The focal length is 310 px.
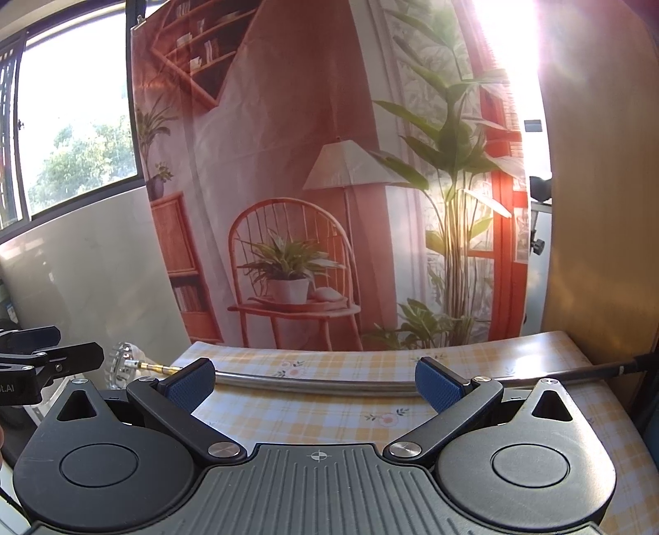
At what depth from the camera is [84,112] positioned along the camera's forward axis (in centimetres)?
109.9

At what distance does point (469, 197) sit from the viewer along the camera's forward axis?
68.4 cm

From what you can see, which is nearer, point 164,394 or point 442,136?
point 164,394

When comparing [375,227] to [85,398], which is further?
[375,227]

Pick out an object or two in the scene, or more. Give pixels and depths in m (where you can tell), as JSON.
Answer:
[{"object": "rod", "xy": [313, 382], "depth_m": 0.520}, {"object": "clear toothed disc", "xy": [120, 360]}]

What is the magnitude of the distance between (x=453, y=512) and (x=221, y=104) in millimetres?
1003

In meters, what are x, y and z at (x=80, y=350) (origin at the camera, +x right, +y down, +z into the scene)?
(-0.154, 0.041, 0.154)

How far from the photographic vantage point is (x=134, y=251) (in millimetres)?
1224

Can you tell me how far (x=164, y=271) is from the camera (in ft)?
4.286

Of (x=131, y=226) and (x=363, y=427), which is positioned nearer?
(x=363, y=427)

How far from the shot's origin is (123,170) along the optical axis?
1.273 meters

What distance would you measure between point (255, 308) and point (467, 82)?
3.101 ft

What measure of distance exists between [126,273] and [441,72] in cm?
143.2

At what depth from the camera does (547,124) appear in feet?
1.417

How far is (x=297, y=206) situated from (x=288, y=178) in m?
0.084

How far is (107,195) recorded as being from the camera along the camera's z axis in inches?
44.52

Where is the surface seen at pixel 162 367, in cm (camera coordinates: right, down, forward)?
(-35.9, 18.7, 64.0)

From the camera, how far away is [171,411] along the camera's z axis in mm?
70
